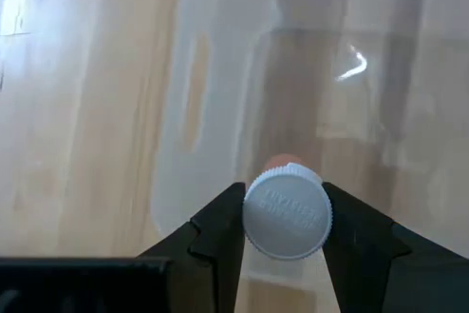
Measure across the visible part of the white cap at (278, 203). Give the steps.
Actual size ~ 2.6 cm
Endpoints: (252, 183), (326, 240)
Size in the image = sqrt((326 - 252)**2 + (240 - 183)**2) = 93 px
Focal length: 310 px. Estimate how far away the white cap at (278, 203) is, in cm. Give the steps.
Depth = focal length * actual size / size in the image = 310 * 2.6 / 93 = 8.7 cm
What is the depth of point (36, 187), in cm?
24.0
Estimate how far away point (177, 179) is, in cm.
21.8
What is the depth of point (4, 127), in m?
0.25
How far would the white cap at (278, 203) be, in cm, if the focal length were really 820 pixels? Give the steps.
Depth = focal length * actual size / size in the image = 820 * 2.6 / 93 = 22.9 cm
